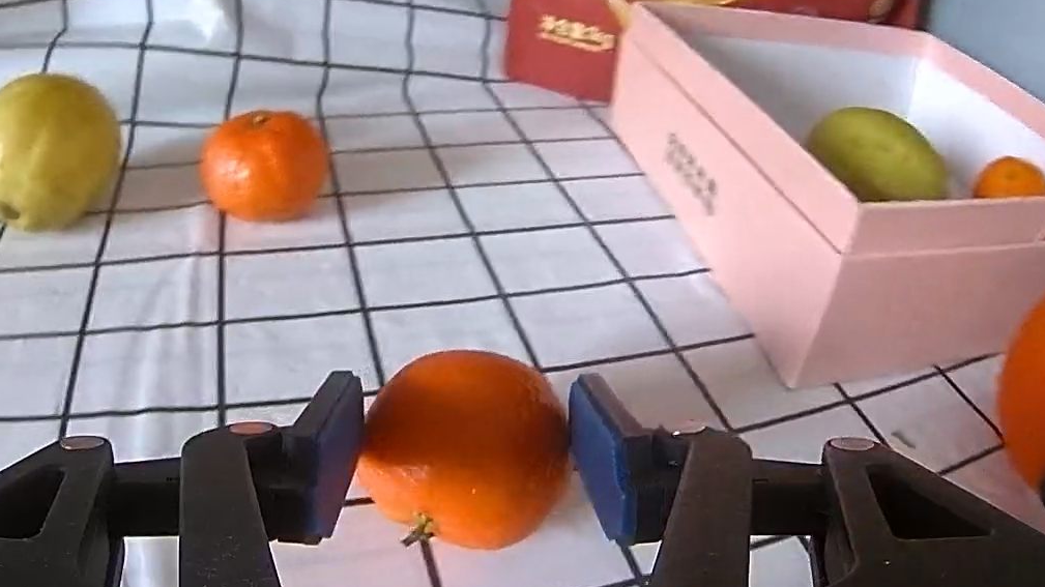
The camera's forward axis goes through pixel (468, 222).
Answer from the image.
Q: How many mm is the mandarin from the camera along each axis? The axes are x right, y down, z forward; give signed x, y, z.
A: [-71, -15, 274]
